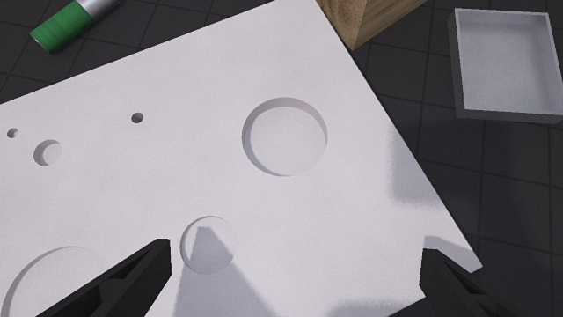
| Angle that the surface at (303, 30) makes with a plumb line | 90 degrees |
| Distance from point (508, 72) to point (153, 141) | 7 in |
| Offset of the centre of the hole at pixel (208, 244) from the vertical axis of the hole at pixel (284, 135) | 2 in |
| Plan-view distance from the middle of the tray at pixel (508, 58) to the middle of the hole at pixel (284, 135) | 5 in |
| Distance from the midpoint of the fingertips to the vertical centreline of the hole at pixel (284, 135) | 2 in |
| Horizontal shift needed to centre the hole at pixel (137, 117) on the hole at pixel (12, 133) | 2 in |
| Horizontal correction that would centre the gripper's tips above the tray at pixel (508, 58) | 6 in |
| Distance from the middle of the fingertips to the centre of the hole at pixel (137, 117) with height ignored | 4 in |
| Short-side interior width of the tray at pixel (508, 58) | 2 in |
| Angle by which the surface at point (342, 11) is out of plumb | 0 degrees |
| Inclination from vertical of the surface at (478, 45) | 90 degrees |
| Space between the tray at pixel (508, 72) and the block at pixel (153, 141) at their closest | 2 in |
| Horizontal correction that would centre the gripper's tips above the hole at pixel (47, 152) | 4 in |
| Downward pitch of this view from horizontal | 70 degrees |
